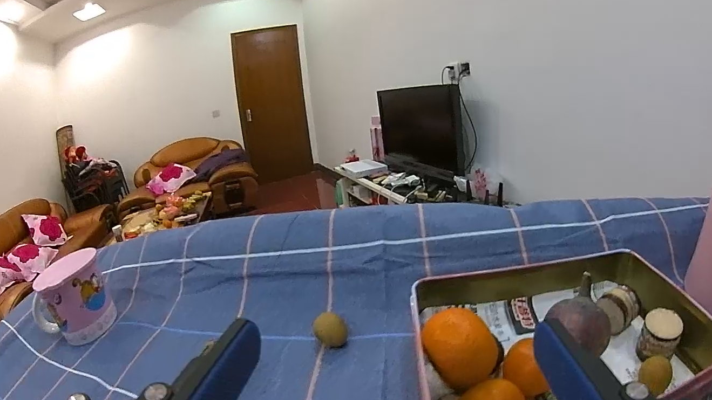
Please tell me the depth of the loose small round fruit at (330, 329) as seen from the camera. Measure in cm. Estimated at 24.0 centimeters.
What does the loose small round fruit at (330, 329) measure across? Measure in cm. It's about 2.8 centimeters across.
